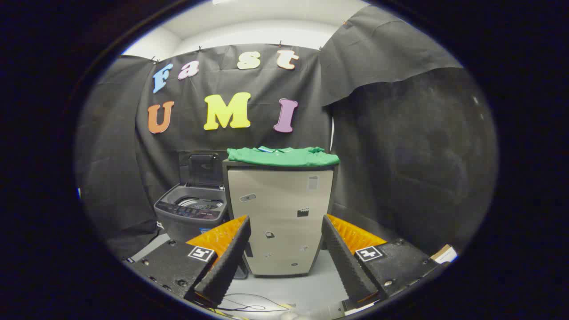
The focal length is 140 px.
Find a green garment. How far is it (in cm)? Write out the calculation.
Position in the image: (309, 157)
Opposite edges: (228, 155), (337, 157)
Apparent size = sqrt((337 - 228)^2 + (157 - 155)^2) = 109 px
Physical size: about 35.8 cm
Distance from the camera = focal length * physical size / apparent size = 140 * 35.8 / 109 = 46.0 cm
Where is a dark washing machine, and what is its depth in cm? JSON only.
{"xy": [190, 208], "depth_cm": 48.8}
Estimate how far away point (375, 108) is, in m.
0.549
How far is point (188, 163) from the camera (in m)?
0.670
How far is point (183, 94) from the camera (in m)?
0.795
